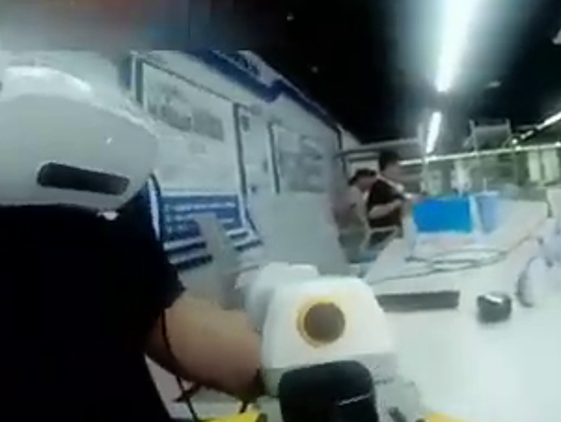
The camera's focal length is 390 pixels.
Prompt: Is pixel column 284, row 178 nearer to the camera than pixel column 502, row 305, or the other way round? Tell me briefly.
Response: That's pixel column 502, row 305.

Prompt: Is pixel column 375, row 64 nearer to the camera than pixel column 491, row 27, or the other way round? Tell me briefly.
Response: That's pixel column 491, row 27.

Prompt: Is pixel column 498, row 90 nearer to the camera than pixel column 181, row 122, or the other way round? Tell me briefly.
Response: That's pixel column 181, row 122.

Prompt: Roughly how far is pixel column 302, row 258 from pixel column 181, row 122 in the actual scene? Tell me briefly.
Response: Around 4.2 feet, point to point.

Prompt: Quick one: depth of pixel column 302, row 258? Tell me briefly.
Response: Its depth is about 4.5 feet.

